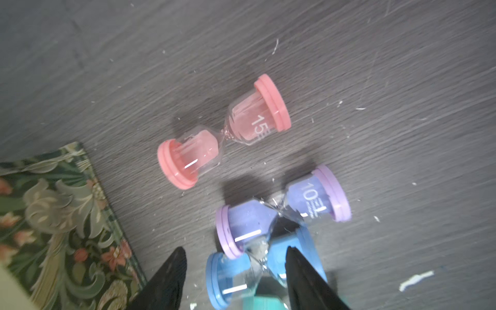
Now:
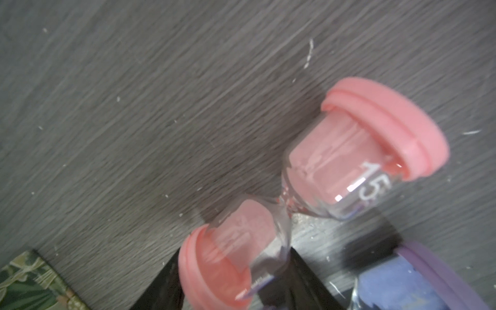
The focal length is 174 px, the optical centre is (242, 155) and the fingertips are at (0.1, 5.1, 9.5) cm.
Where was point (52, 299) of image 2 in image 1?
[83, 181]
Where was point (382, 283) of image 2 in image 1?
[298, 189]
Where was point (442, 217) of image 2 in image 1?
[343, 161]
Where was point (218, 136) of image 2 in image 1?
[218, 85]
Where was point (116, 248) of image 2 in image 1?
[136, 151]
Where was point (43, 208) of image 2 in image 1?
[97, 113]
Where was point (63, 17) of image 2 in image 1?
[144, 1]
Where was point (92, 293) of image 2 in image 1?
[111, 183]
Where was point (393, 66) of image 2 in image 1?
[319, 62]
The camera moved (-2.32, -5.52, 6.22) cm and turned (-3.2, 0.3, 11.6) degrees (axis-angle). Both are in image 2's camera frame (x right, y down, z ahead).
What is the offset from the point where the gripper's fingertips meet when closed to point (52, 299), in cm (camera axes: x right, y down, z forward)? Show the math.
In image 1: (83, 181)
Lens distortion: small
With the camera's turn undone = (83, 181) rotated by (3.2, -0.3, -11.6) degrees = (91, 203)
Disparity in y = 203 − 299 = -96 px
Pixels from centre = 203 − 155 = 48 px
Depth = (focal length × move down − pixels from centre × move ahead) / disparity = (174 × (-5.52) − 48 × 6.22) / (-96) = (-960.48 − 298.56) / (-96) = -1259.04 / (-96) = 13.1 cm
Right of the camera ≈ -14.4 cm
Down from the camera ≈ 10.2 cm
From the fingertips = (right, down, depth) − fingertips = (-14.4, 10.2, 13.1) − (0.1, 5.1, 9.5) = (-14.5, 5.1, 3.6) cm
Would the fingertips close on that exact spot? no
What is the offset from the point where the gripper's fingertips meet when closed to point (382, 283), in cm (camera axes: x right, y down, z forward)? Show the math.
In image 1: (298, 189)
Lens distortion: small
With the camera's turn undone = (298, 189) rotated by (3.2, -0.3, -11.6) degrees = (301, 167)
Disparity in y = 167 − 283 = -116 px
Pixels from centre = 167 − 155 = 12 px
Depth = (focal length × move down − pixels from centre × move ahead) / disparity = (174 × (-5.52) − 12 × 6.22) / (-116) = (-960.48 − 74.64) / (-116) = -1035.12 / (-116) = 8.9 cm
Right of the camera ≈ 7.2 cm
Down from the camera ≈ 6.1 cm
From the fingertips = (right, down, depth) − fingertips = (7.2, 6.1, 8.9) − (0.1, 5.1, 9.5) = (7.1, 1.0, -0.6) cm
Would the fingertips close on that exact spot? no
